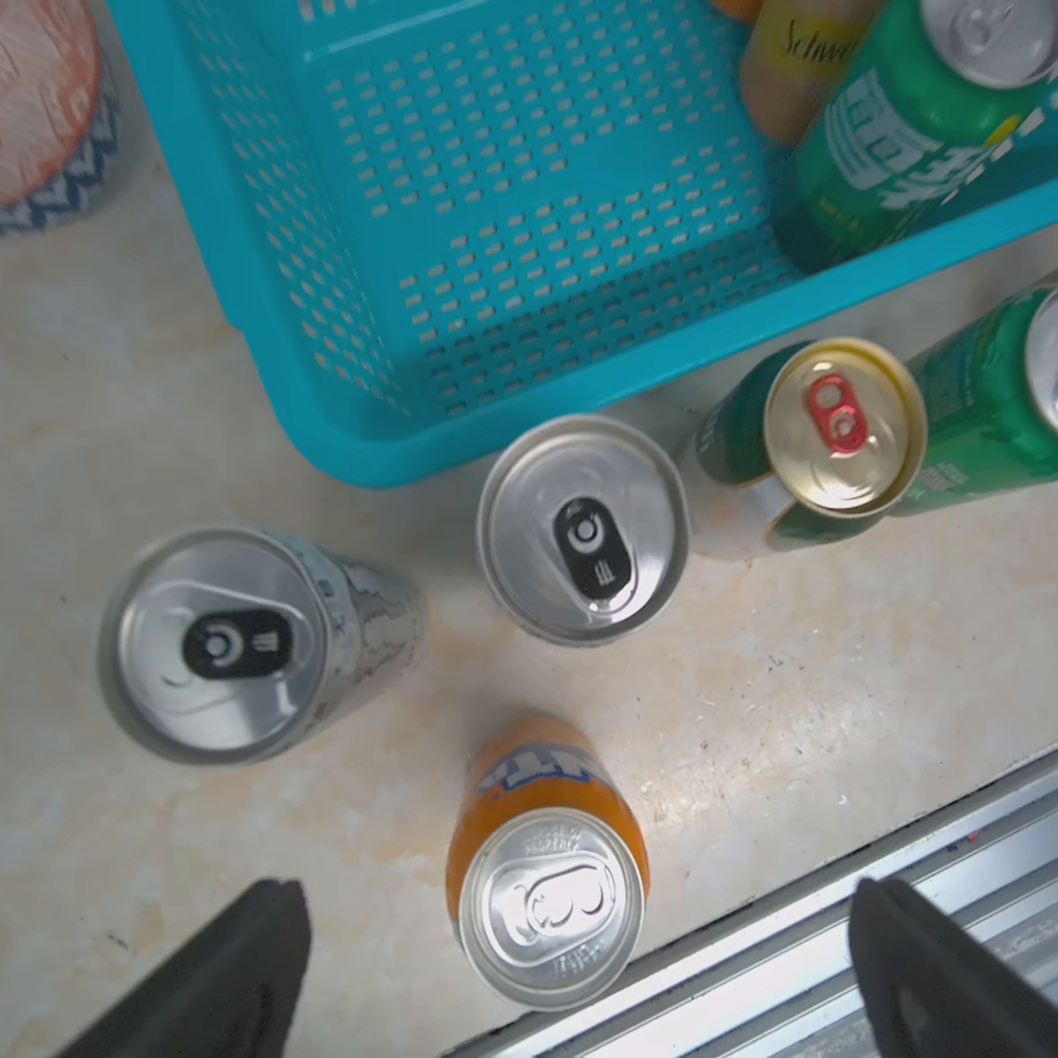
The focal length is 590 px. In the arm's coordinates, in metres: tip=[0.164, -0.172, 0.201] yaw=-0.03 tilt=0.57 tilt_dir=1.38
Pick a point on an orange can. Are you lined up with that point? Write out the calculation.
Orange can: pixel (549, 875)
Where the gripper would land: (530, 753)
Gap right in the picture ≈ 0.005 m
Gap up in the picture ≈ -0.028 m
Picture right, in the arm's axes = (cos(yaw), sin(yaw)) = (cos(-0.03), sin(-0.03)) = (1.000, -0.030)
Picture up, in the arm's axes = (-sin(yaw), cos(yaw)) = (0.030, 1.000)
Move = gap right * picture right + gap up * picture up = 0.005 * (1.000, -0.030) + (-0.028) * (0.030, 1.000) = (0.004, -0.028) m
Target = tip + move = (0.164, -0.172) + (0.004, -0.028) = (0.168, -0.200) m
Distance to move = sqrt(0.004^2 + (-0.028)^2) = 0.028 m
Lined up (within 0.02 m)? 0.028 >= 0.02, so no
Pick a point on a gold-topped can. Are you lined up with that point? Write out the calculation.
Gold-topped can: pixel (801, 457)
Where the gripper would land: (530, 753)
Gap right in the picture ≈ 0.084 m
Gap up in the picture ≈ 0.089 m
Picture right, in the arm's axes = (cos(yaw), sin(yaw)) = (cos(-0.03), sin(-0.03)) = (1.000, -0.030)
Picture up, in the arm's axes = (-sin(yaw), cos(yaw)) = (0.030, 1.000)
Move = gap right * picture right + gap up * picture up = 0.084 * (1.000, -0.030) + 0.089 * (0.030, 1.000) = (0.087, 0.086) m
Target = tip + move = (0.164, -0.172) + (0.087, 0.086) = (0.251, -0.086) m
Distance to move = sqrt(0.087^2 + 0.086^2) = 0.122 m
Lined up (within 0.02 m)? 0.122 >= 0.02, so no
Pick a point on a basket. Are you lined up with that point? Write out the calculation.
Basket: pixel (473, 185)
Where the gripper would land: (530, 753)
Gap right in the picture ≈ -0.024 m
Gap up in the picture ≈ 0.240 m
Picture right, in the arm's axes = (cos(yaw), sin(yaw)) = (cos(-0.03), sin(-0.03)) = (1.000, -0.030)
Picture up, in the arm's axes = (-sin(yaw), cos(yaw)) = (0.030, 1.000)
Move = gap right * picture right + gap up * picture up = -0.024 * (1.000, -0.030) + 0.240 * (0.030, 1.000) = (-0.017, 0.241) m
Target = tip + move = (0.164, -0.172) + (-0.017, 0.241) = (0.147, 0.069) m
Distance to move = sqrt((-0.017)^2 + 0.241^2) = 0.242 m
Lined up (within 0.02 m)? 0.242 >= 0.02, so no
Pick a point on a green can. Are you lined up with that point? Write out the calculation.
Green can: pixel (942, 78)
Where the gripper would land: (530, 753)
Gap right in the picture ≈ 0.135 m
Gap up in the picture ≈ 0.207 m
Picture right, in the arm's axes = (cos(yaw), sin(yaw)) = (cos(-0.03), sin(-0.03)) = (1.000, -0.030)
Picture up, in the arm's axes = (-sin(yaw), cos(yaw)) = (0.030, 1.000)
Move = gap right * picture right + gap up * picture up = 0.135 * (1.000, -0.030) + 0.207 * (0.030, 1.000) = (0.141, 0.203) m
Target = tip + move = (0.164, -0.172) + (0.141, 0.203) = (0.305, 0.031) m
Distance to move = sqrt(0.141^2 + 0.203^2) = 0.247 m
Lined up (within 0.02 m)? 0.247 >= 0.02, so no
